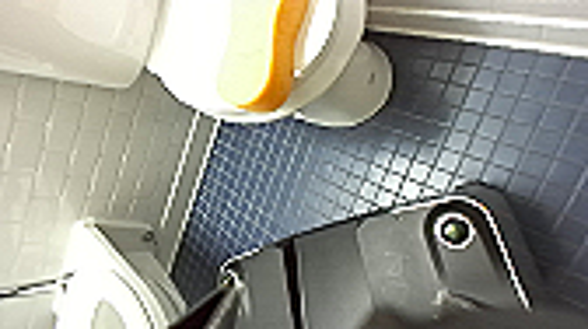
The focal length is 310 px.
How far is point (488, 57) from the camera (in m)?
0.727
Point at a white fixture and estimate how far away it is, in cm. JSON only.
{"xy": [89, 40], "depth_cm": 70.5}
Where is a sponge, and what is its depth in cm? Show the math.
Position in the image: (257, 75)
Endpoints: (228, 46), (293, 58)
Apparent size = √((293 - 228)² + (58 - 46)²) = 66 px
True size ≈ 10.8 cm
Depth = focal length × true size / apparent size = 310 × 10.8 / 66 = 50.7 cm
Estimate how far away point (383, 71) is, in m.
0.837
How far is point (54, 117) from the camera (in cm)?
87.8
